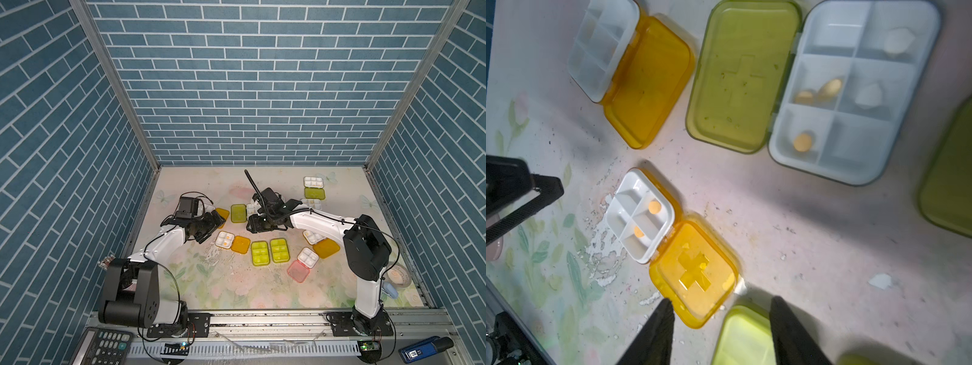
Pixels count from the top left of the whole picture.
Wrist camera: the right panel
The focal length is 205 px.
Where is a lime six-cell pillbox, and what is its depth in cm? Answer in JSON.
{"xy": [744, 75], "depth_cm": 16.2}
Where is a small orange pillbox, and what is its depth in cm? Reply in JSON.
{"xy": [675, 240], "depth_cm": 18.8}
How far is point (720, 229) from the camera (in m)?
0.178
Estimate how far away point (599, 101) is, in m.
0.214
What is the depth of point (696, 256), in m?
0.182
